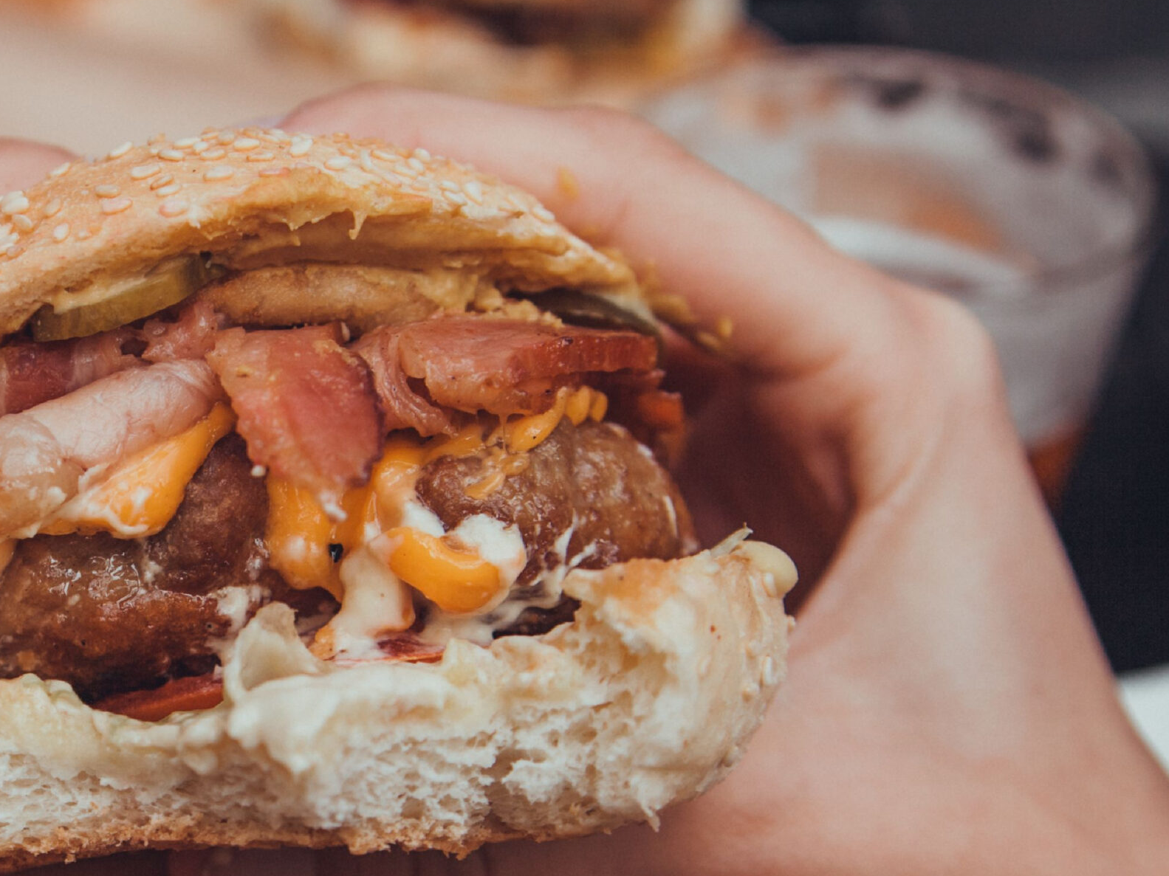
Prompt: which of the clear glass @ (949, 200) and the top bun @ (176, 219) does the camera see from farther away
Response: the clear glass

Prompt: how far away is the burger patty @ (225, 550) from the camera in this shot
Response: 0.248 m

